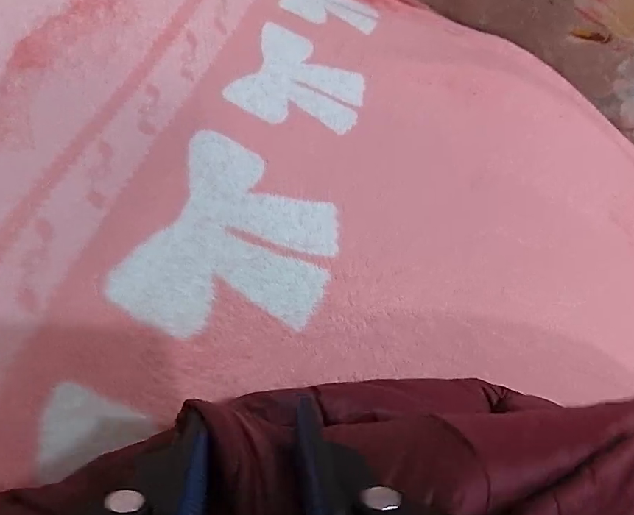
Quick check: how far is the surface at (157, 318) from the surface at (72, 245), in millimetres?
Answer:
About 49 mm, straight-line.
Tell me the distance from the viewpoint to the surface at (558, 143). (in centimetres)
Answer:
I'd say 39.1 cm.
